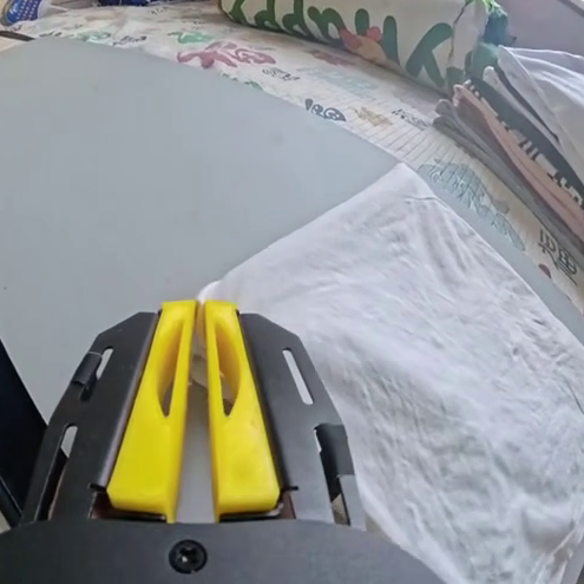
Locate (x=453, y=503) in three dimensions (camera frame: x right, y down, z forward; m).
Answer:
(0.174, 0.201, 0.278)

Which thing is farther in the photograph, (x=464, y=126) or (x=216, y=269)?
(x=464, y=126)

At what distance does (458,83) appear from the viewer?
3.650ft

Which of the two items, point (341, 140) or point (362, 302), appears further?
point (341, 140)

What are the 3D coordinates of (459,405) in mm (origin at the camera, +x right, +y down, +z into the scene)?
(191, 120, 341)

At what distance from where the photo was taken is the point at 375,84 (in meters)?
1.075

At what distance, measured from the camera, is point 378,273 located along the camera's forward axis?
0.417 meters

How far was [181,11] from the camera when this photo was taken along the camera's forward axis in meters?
1.583

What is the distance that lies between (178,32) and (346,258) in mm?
1418

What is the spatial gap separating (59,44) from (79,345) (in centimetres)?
147.4

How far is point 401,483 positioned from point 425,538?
6.1 centimetres

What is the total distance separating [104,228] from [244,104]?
478 mm

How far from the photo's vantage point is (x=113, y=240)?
1.189 ft

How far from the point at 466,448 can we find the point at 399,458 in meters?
0.088

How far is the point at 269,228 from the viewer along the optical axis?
0.433 metres

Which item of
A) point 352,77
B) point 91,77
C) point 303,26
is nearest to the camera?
point 91,77

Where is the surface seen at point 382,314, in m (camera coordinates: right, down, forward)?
(0.105, 0.025, 0.382)

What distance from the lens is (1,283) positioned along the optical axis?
28.4cm

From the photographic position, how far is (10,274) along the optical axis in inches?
11.61

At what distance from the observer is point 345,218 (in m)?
0.465

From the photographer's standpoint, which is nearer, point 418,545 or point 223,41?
point 418,545

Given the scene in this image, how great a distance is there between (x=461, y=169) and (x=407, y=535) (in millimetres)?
818

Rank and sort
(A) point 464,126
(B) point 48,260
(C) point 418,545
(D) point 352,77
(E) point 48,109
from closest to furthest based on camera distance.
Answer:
1. (C) point 418,545
2. (B) point 48,260
3. (E) point 48,109
4. (A) point 464,126
5. (D) point 352,77
